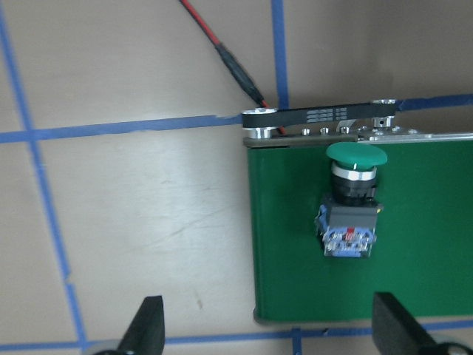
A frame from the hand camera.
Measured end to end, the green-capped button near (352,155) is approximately 4.0 centimetres.
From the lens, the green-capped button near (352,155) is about 22.9 centimetres away.
